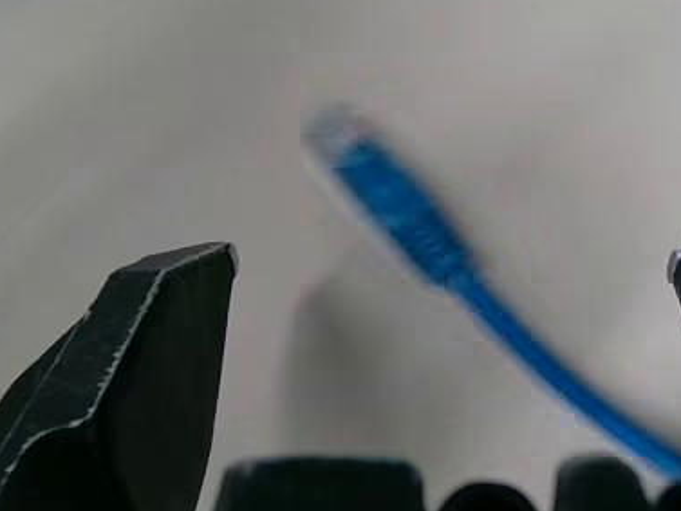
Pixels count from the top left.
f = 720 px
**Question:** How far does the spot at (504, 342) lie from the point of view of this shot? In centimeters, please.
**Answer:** Roughly 12.0 cm.

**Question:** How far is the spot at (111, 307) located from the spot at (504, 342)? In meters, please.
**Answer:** Estimated: 0.071 m.

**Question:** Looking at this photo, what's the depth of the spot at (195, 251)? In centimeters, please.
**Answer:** Depth: 9.5 cm.

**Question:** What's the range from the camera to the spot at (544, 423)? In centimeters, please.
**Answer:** Estimated at 11.4 cm.

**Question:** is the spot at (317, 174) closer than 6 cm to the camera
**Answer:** no

